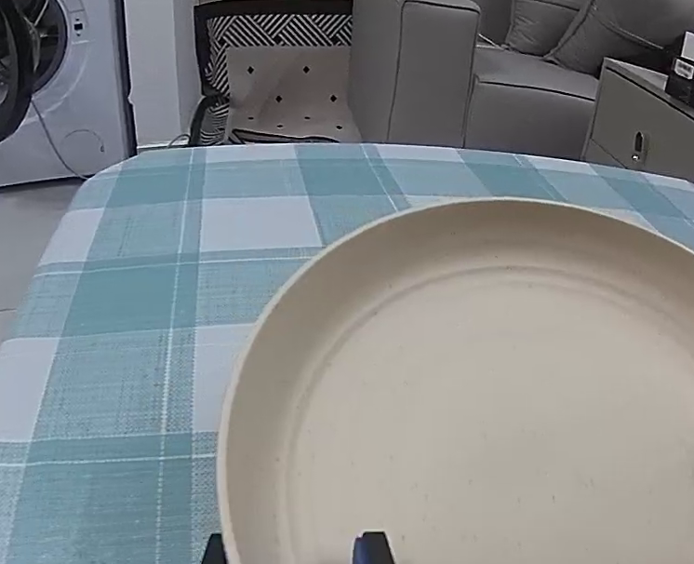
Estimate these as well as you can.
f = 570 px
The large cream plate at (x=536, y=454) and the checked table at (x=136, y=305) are 0.2 meters apart.
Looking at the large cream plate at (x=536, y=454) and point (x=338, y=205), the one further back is point (x=338, y=205).
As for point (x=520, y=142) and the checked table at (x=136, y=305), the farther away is point (x=520, y=142).
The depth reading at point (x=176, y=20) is 1.4 meters.
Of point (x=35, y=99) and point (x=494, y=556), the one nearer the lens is point (x=494, y=556).
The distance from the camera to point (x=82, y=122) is 1.4 meters.
